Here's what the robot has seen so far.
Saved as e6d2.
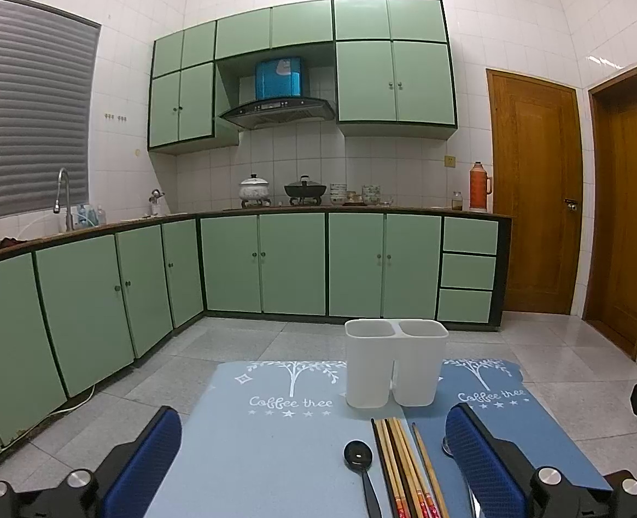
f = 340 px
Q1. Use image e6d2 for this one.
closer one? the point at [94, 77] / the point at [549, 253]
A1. The point at [94, 77].

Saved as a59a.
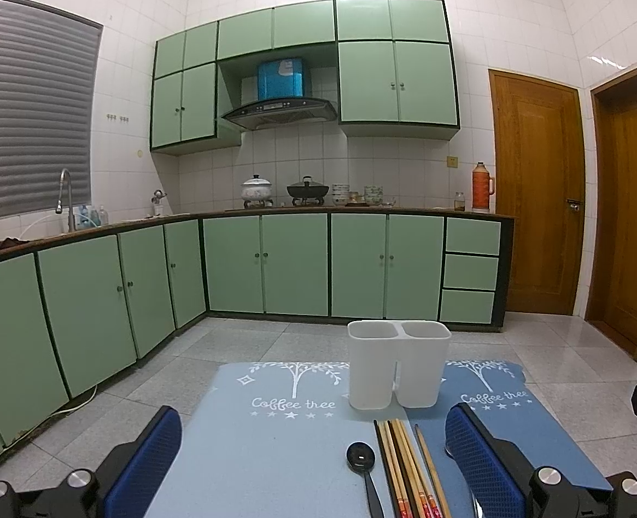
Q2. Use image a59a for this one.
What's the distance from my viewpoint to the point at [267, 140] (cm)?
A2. Estimated at 266 centimeters.

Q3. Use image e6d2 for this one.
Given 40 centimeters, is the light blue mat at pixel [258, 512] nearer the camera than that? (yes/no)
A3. Yes.

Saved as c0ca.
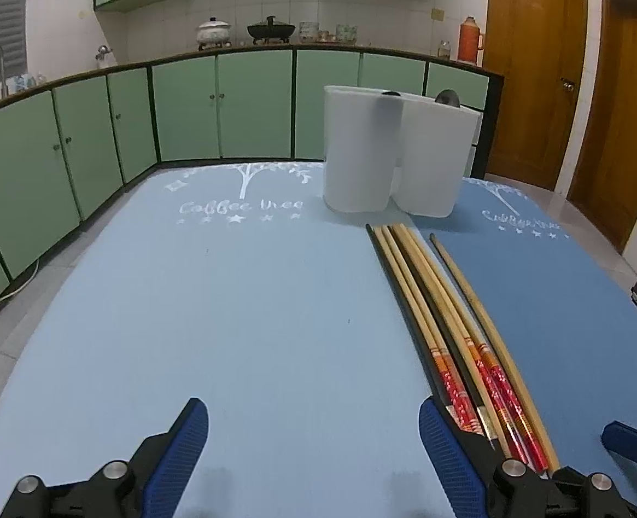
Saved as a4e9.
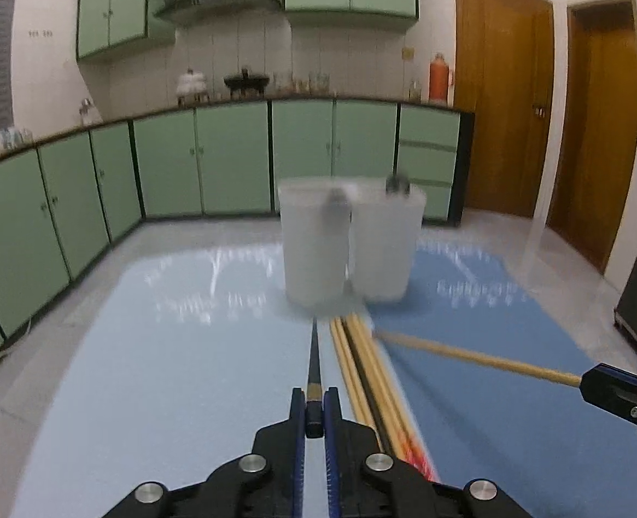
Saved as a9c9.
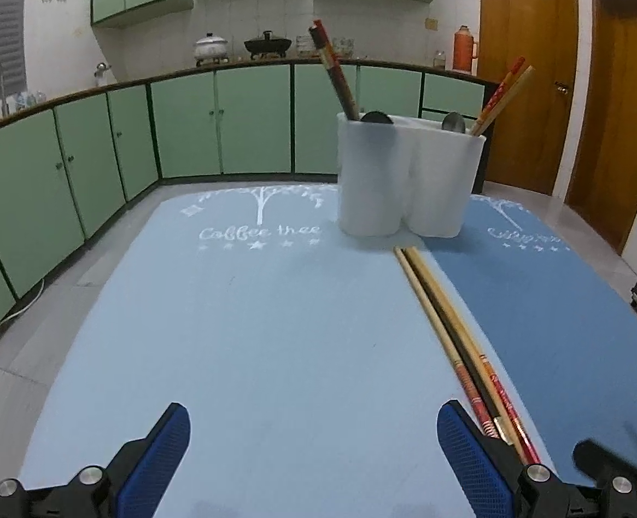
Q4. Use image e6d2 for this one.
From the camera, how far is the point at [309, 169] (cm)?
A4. Maybe 262 centimeters.

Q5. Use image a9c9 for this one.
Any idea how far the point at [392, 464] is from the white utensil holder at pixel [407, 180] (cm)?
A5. Just about 26 centimeters.

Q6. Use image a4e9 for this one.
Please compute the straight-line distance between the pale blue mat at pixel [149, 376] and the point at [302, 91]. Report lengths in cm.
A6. Around 198 centimeters, point to point.

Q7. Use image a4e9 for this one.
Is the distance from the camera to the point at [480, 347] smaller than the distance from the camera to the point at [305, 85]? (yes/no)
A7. Yes.

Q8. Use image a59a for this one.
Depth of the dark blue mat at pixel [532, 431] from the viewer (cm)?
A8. Roughly 37 centimeters from the viewpoint.

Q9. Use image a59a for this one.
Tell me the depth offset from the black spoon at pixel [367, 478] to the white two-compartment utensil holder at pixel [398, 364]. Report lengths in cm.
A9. About 14 centimeters further away.

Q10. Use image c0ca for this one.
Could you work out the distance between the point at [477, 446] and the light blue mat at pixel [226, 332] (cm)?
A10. My estimate is 15 centimeters.

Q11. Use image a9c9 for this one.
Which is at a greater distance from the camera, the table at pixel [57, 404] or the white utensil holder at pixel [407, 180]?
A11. That would be the white utensil holder.

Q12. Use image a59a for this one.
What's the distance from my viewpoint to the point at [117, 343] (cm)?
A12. Close to 144 centimeters.

